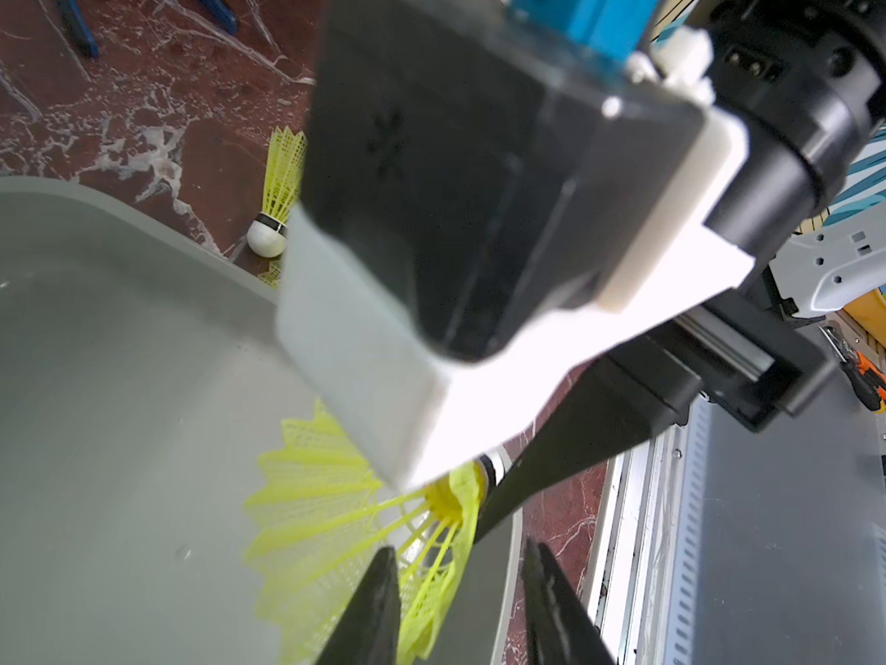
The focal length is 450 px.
> The shuttlecock at (266, 235) is on the left or the right of the end effector?
Left.
> How far to go forward till I'm level with the shuttlecock at (266, 235) in cm?
Approx. 23.2 centimetres.
